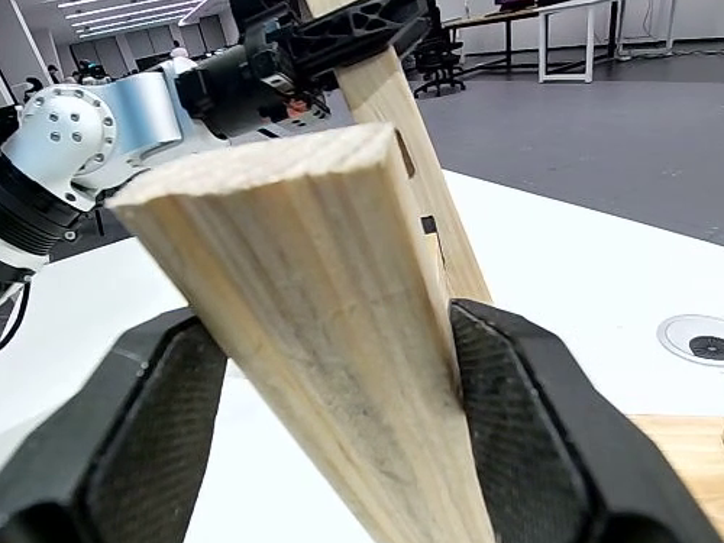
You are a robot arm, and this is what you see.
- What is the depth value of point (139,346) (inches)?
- 2.7 inches
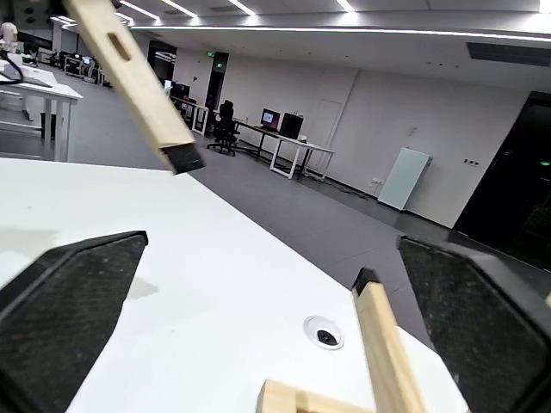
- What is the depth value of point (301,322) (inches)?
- 13.9 inches
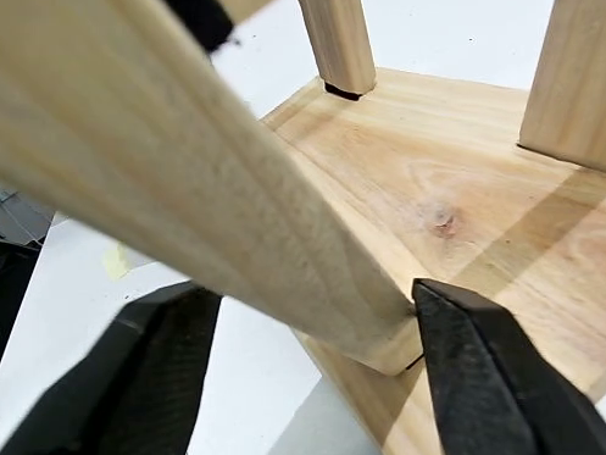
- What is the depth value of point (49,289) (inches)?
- 11.2 inches
